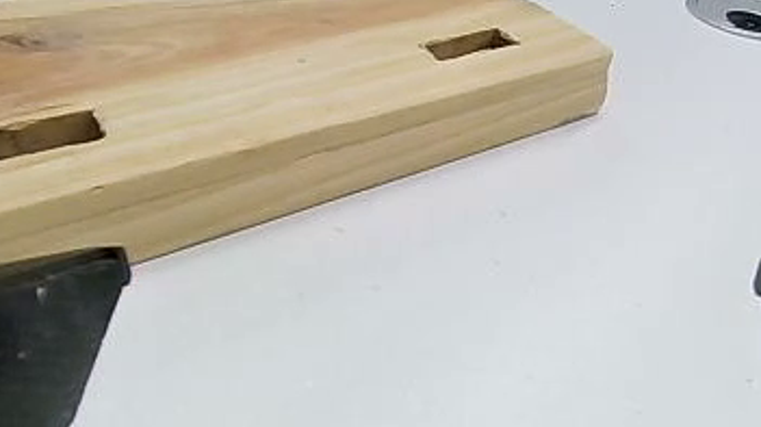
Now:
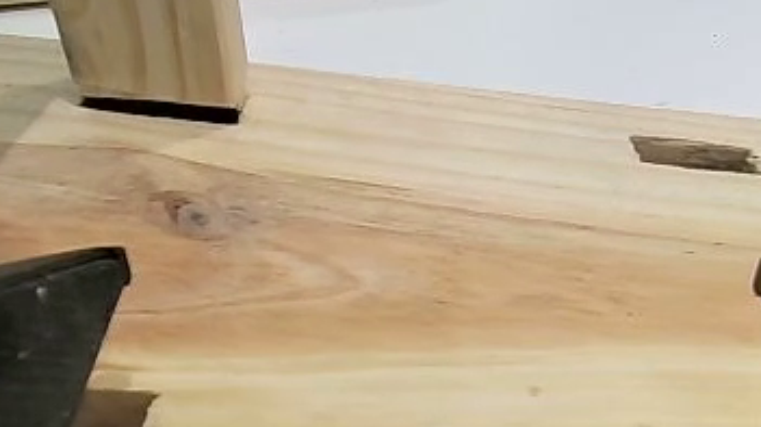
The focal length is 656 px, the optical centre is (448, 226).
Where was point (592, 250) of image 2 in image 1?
moved
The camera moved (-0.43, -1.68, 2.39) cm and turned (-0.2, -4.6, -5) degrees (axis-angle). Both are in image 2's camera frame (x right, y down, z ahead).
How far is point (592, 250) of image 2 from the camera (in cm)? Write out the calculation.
In image 1: it moved, so can't triangulate
Depth: about 14.6 cm
